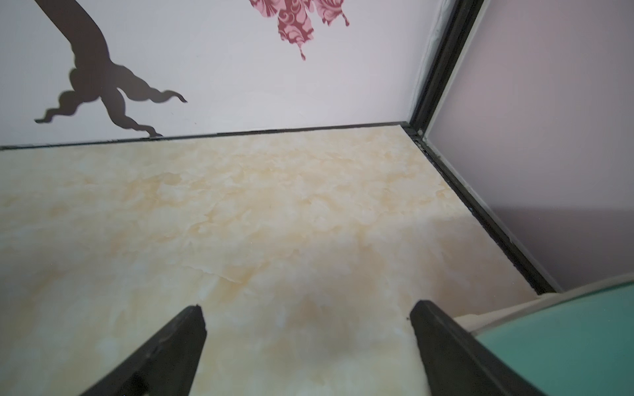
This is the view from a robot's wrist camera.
camera depth of the point at (422,182) ... 36.0 centimeters
true distance the point at (422,182) to the point at (58,181) ... 56.0 centimeters
the point at (58,181) camera range ... 33.3 centimeters
nearer of the point at (248,217) and the point at (217,15) ... The point at (248,217)
the point at (494,105) z distance from camera ... 35.8 centimeters
the point at (332,98) minus the point at (204,147) depth ... 7.1 centimeters
